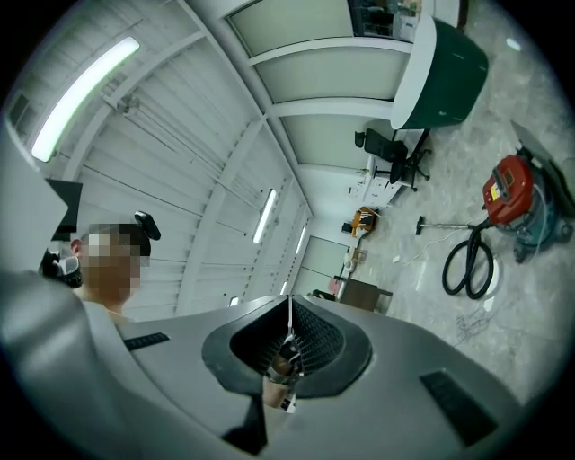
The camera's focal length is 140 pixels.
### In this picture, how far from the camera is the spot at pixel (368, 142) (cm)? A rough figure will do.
Roughly 186 centimeters from the viewpoint.

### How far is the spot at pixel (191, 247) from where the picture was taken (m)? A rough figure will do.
Its depth is about 1.74 meters.

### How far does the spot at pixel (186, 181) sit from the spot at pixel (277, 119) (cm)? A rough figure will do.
Somewhere around 200 centimeters.

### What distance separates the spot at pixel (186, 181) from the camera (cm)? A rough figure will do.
Somewhere near 144 centimeters.

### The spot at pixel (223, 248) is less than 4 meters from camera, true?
Yes

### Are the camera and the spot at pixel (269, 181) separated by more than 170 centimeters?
Yes

